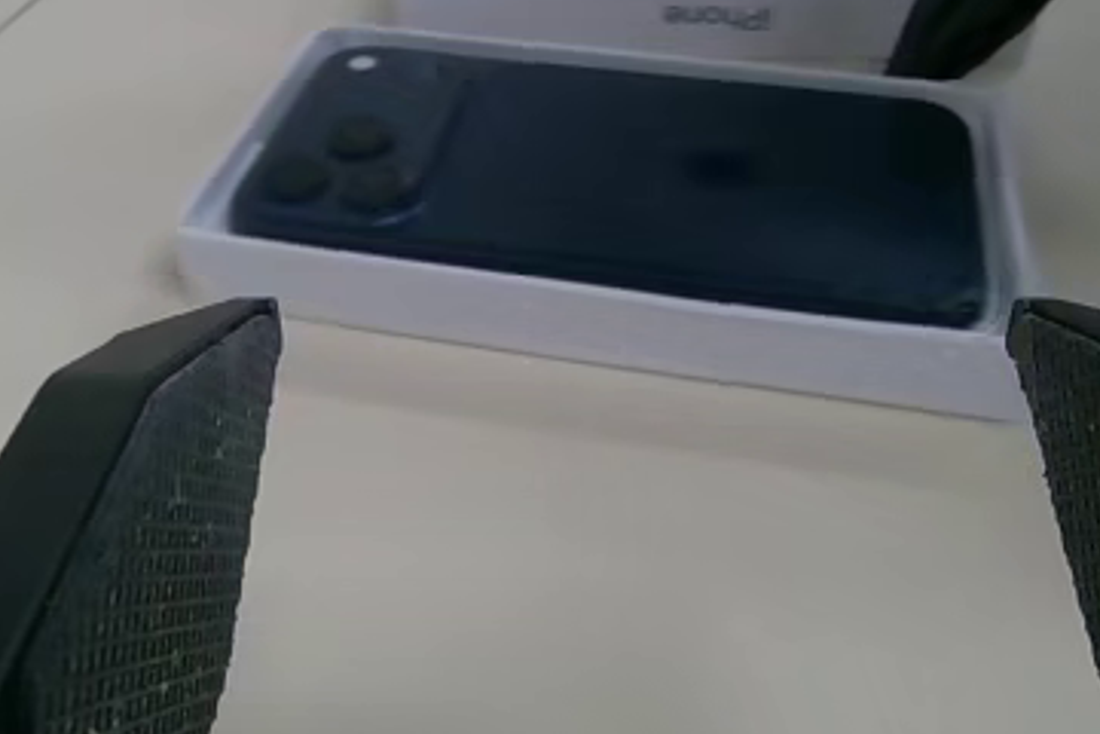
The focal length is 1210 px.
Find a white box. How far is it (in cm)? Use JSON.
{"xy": [951, 371], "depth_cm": 22.5}
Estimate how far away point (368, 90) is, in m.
0.28
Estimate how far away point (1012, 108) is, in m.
0.31
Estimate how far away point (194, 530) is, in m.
0.08
